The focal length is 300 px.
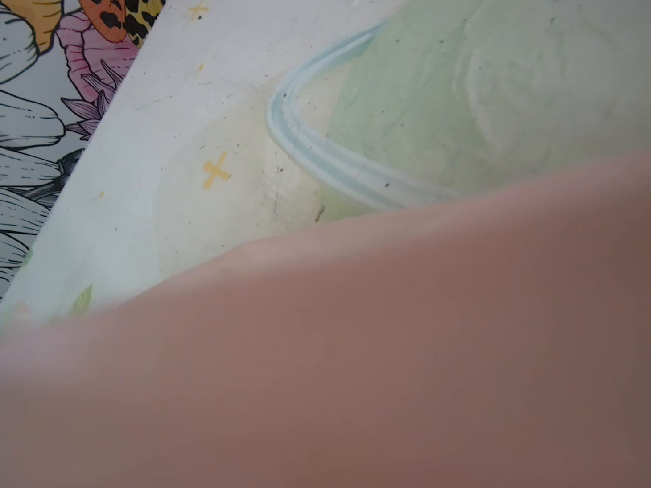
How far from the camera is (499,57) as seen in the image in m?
0.13

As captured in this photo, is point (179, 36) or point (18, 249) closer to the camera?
point (179, 36)

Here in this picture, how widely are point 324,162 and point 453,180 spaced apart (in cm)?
6.1

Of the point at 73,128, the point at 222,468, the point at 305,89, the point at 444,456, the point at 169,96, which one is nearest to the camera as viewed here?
the point at 444,456

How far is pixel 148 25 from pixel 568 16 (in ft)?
1.17

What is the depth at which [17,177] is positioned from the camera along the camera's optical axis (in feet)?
0.94

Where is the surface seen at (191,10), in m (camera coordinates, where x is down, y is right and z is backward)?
(-0.166, -0.102, -0.238)

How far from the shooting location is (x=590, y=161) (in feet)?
0.34

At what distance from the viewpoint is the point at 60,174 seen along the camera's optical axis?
12.18 inches

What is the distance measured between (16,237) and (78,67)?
0.547 ft

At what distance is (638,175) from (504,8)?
8.5 cm

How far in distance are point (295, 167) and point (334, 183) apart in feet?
0.08

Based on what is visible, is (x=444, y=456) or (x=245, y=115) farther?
(x=245, y=115)

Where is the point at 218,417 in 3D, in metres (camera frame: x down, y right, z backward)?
(0.069, -0.045, -0.124)

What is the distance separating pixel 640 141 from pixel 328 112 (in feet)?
0.40

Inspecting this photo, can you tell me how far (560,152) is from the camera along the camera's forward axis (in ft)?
0.36

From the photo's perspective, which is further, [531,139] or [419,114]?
[419,114]

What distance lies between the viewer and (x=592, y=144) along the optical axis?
10.5cm

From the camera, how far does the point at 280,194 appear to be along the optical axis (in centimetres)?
15.8

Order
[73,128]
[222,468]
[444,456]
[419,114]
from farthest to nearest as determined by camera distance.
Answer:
[73,128]
[419,114]
[222,468]
[444,456]

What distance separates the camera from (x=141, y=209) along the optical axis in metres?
0.21

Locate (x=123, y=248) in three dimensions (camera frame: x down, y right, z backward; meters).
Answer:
(0.004, -0.136, -0.204)

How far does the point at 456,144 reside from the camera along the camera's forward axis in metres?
0.12
